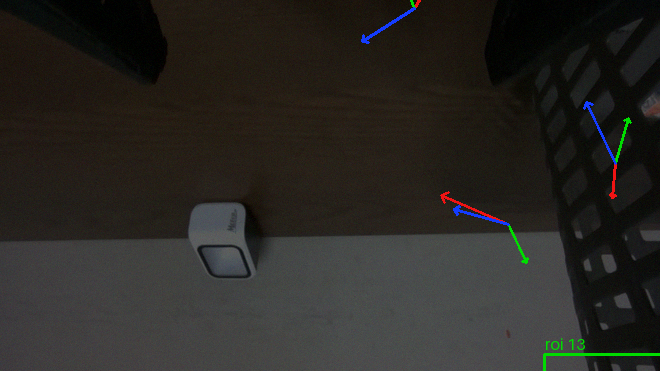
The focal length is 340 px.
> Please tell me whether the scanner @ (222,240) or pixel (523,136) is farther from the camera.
Depth comparison of the scanner @ (222,240) and pixel (523,136): the farther is the scanner @ (222,240).
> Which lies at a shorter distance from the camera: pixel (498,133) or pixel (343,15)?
Between pixel (498,133) and pixel (343,15), the one closer to the camera is pixel (343,15).
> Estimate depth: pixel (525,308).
Pixel (525,308) is at a depth of 52.2 centimeters.
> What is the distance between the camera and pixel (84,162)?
In this image, the depth of pixel (84,162) is roughly 43.4 centimeters.
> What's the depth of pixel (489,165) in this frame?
The distance between the camera and pixel (489,165) comes out to 41.7 centimeters.
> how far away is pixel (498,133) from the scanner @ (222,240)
Straight-line distance, the scanner @ (222,240) to pixel (498,133): 38.6 centimeters.
